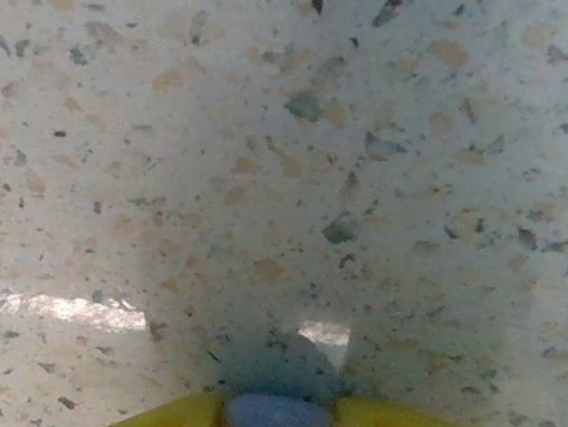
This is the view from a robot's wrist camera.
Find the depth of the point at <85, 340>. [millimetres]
~92 mm.

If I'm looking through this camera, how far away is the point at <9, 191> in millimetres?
~82 mm.

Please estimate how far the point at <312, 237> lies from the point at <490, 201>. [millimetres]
~23 mm.

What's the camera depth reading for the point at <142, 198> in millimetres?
~80 mm.

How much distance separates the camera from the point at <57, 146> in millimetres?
~78 mm.

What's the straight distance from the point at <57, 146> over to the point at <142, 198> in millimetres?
~13 mm.

